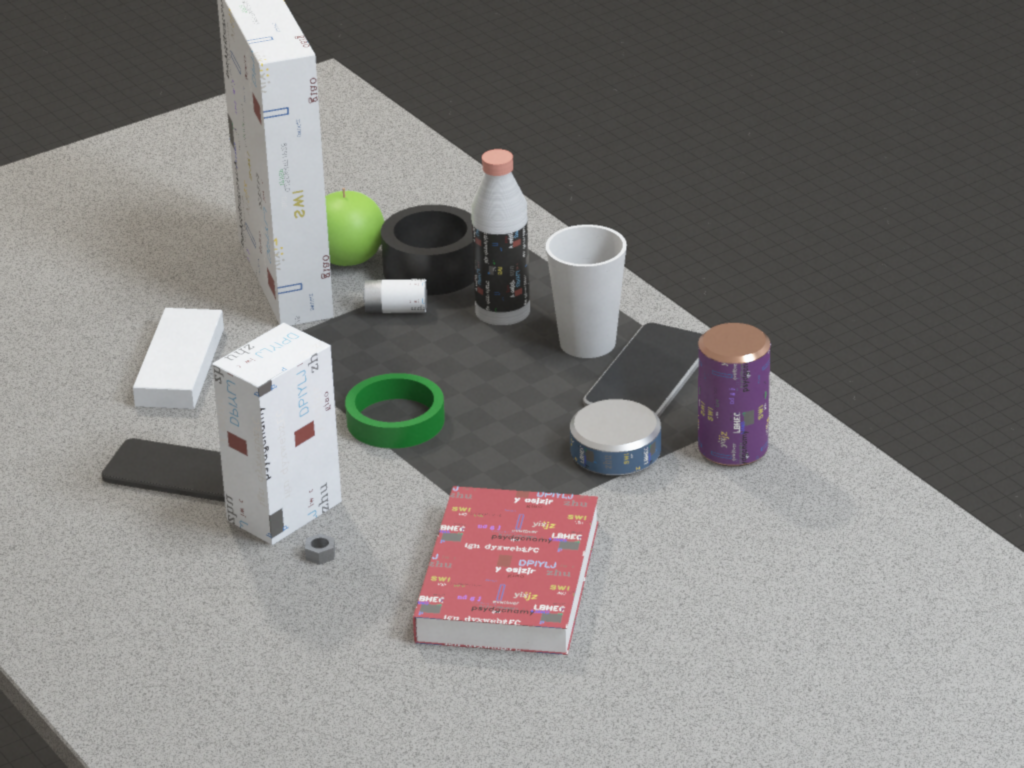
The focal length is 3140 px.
What's the distance from my viewpoint to the book at (x=507, y=571)? Roughly is fine.
=> Roughly 2.8m
Looking at this photo, what's the depth of the surface at (x=246, y=377)? Roughly is fine.
=> Roughly 2.8m
What's the straight distance from the surface at (x=711, y=414) over to the book at (x=507, y=571)? Roughly is fine.
=> Roughly 0.3m
Check whether the distance from the camera to the can at (x=615, y=437) is below 1.2m. Reply YES or NO.
=> NO
How far off is the surface at (x=526, y=584) from whoever took this picture? Roughly is fine.
=> Roughly 2.7m
